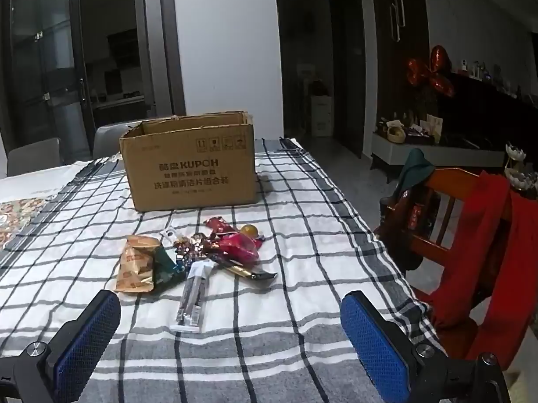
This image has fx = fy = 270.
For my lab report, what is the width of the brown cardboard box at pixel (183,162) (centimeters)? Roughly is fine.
23 centimeters.

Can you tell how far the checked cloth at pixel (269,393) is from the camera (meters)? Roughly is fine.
0.20 meters.

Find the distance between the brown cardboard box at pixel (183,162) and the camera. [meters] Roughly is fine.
0.45 meters.

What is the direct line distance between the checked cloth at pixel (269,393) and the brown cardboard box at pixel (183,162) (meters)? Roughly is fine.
0.37 meters.

